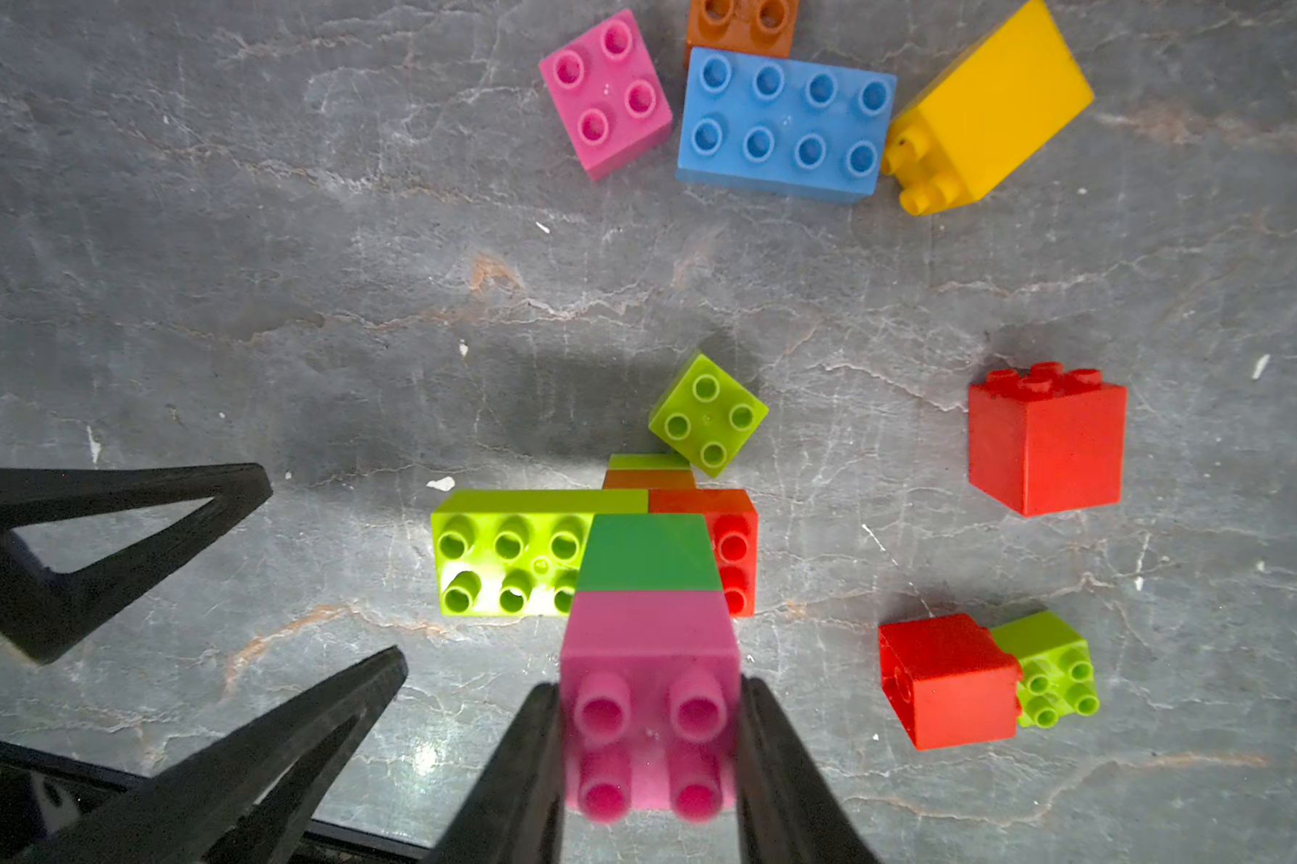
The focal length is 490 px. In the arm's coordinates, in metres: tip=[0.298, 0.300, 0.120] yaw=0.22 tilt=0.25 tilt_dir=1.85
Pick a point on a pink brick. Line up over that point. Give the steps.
Pink brick: pixel (650, 641)
Going straight down, the gripper lands at: (650, 704)
Error right in the picture: about 0.000 m
Error up in the picture: about 0.014 m
Picture right, in the arm's axes = (cos(yaw), sin(yaw)) = (cos(0.22), sin(0.22)) = (0.976, 0.218)
Picture up, in the arm's axes = (-sin(yaw), cos(yaw)) = (-0.218, 0.976)
Move = error right * picture right + error up * picture up = 0.000 * (0.976, 0.218) + 0.014 * (-0.218, 0.976) = (-0.003, 0.014) m
New position = tip + move = (0.298, 0.300) + (-0.003, 0.014) = (0.295, 0.314) m
Distance to move = sqrt((-0.003)^2 + 0.014^2) = 0.014 m
Lined up before moving (within 0.02 m)? 0.014 < 0.02, so yes
